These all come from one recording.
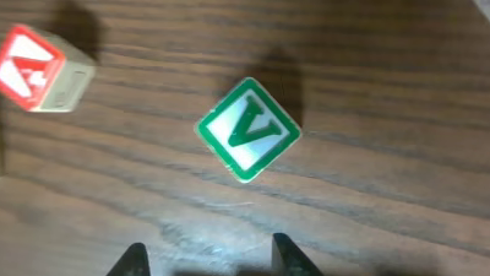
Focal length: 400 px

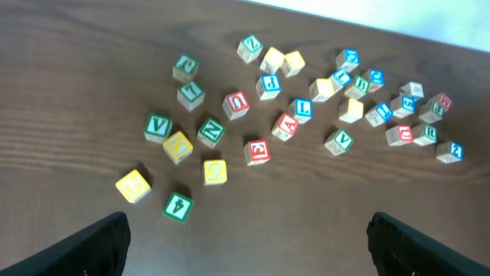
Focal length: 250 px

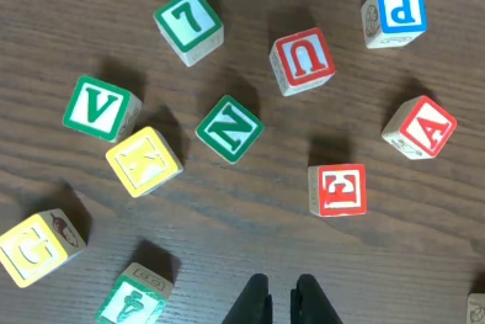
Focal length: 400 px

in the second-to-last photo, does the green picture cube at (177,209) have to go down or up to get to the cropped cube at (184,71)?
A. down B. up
B
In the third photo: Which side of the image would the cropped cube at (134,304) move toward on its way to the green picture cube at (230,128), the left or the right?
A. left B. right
B
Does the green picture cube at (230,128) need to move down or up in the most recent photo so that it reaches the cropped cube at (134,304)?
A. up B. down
B
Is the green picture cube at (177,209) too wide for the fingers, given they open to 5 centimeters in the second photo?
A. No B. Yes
A
